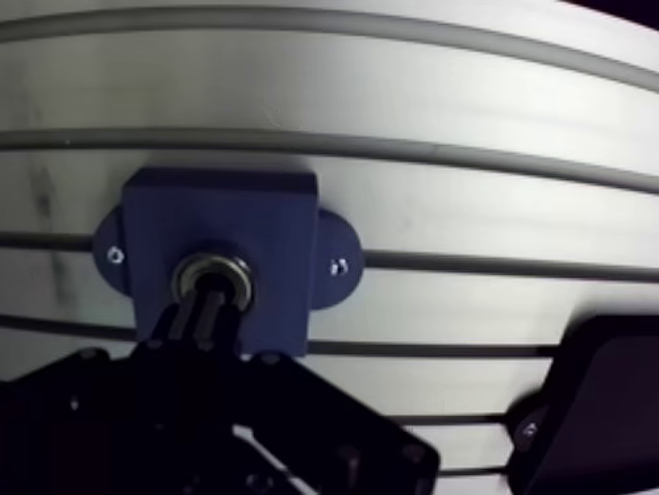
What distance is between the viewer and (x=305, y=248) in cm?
19.3

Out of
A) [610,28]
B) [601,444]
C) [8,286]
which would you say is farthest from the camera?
[601,444]

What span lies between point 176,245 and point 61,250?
73mm

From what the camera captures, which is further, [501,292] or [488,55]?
[501,292]

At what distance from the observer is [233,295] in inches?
7.41

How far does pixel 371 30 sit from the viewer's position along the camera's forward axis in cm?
18.7

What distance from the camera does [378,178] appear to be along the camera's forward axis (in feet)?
0.682

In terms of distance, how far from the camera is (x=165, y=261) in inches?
7.56

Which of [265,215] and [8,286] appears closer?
[265,215]

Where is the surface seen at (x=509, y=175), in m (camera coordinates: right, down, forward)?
(0.079, -0.031, 0.210)

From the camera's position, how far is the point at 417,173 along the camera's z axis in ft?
0.681

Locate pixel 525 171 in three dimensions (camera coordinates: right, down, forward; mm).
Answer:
(88, -34, 213)

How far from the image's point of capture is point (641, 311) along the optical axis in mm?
247

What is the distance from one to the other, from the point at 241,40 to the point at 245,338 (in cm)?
12.2

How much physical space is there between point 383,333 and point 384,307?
0.049ft

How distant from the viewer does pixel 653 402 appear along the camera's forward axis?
0.277 m

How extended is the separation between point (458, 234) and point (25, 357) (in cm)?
23.9

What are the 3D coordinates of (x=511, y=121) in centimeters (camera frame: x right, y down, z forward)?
(7.7, -5.3, 19.9)

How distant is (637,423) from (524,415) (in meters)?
0.105

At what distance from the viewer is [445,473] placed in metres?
0.297

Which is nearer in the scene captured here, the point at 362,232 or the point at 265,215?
the point at 265,215

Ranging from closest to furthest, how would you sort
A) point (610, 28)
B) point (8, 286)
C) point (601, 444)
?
point (610, 28)
point (8, 286)
point (601, 444)

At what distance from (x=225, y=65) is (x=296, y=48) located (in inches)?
1.12
